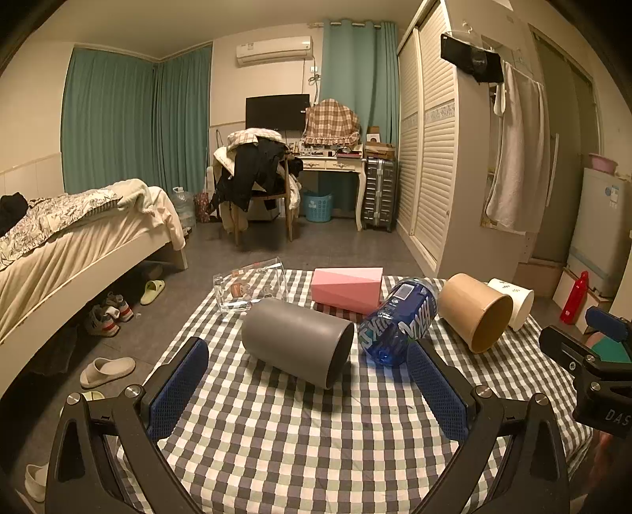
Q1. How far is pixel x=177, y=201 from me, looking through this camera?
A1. 2370 mm

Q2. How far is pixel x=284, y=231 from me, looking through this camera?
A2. 2349 mm

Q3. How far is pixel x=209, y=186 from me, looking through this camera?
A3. 2790 mm

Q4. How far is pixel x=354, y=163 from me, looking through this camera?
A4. 2136 mm

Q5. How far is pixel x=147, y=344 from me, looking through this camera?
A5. 930 mm

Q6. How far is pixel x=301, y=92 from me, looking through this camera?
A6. 2220 mm

